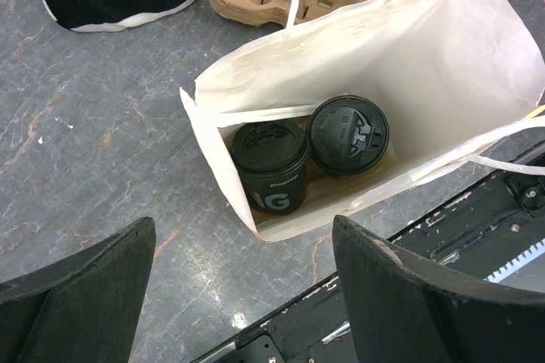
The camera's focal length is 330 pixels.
Input: Which way should the end effector shift to line up with the black cup seen at [347, 130], left or right? Answer in JSON.
Output: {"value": "right"}
Input: How far in front of the tool tip does the black cup seen at [347, 130] sit along the approach axis, ignoring sideways offset? Answer in cm. Round it. Answer in JSON.
Output: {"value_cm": 19}
